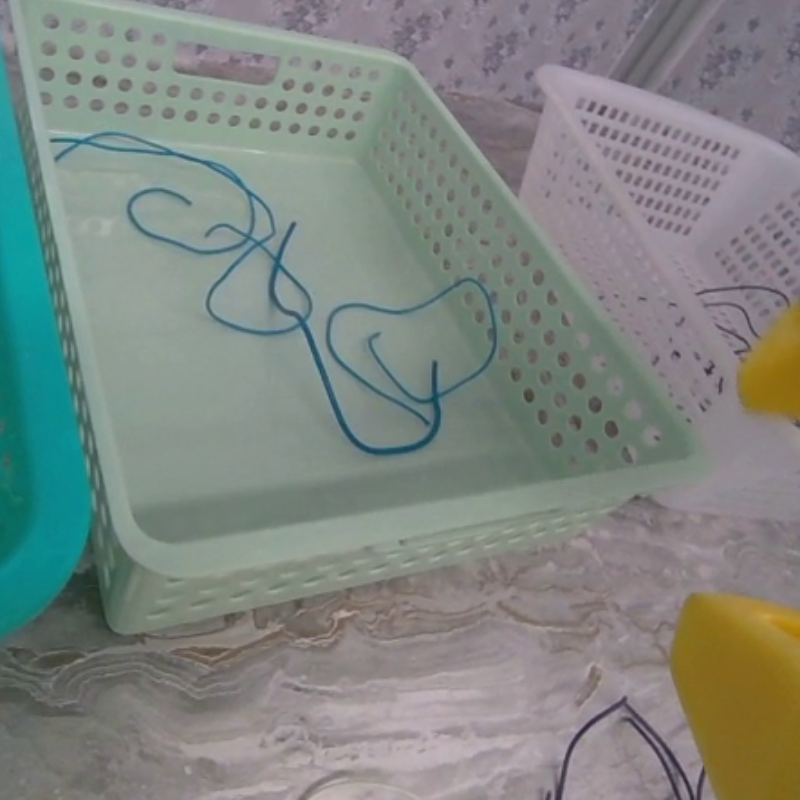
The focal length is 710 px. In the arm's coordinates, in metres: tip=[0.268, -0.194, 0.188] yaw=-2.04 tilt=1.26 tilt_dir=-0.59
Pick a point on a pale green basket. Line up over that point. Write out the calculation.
Pale green basket: pixel (237, 502)
Spot straight below the gripper: below the image
Offset right in the image ≈ 0.024 m
Offset up in the image ≈ 0.133 m
Image right, in the arm's axes = (cos(yaw), sin(yaw)) = (cos(-2.04), sin(-2.04)) = (-0.452, -0.892)
Image up, in the arm's axes = (-sin(yaw), cos(yaw)) = (0.892, -0.452)
Move = offset right × image right + offset up × image up = 0.024 × (-0.452, -0.892) + 0.133 × (0.892, -0.452) = (0.108, -0.082) m
Goal = tip + move = (0.268, -0.194) + (0.108, -0.082) = (0.376, -0.276) m
Distance to move = √(0.108² + (-0.082)²) = 0.136 m
Already lined up (within 0.02 m)? 0.136 ≥ 0.02, so no
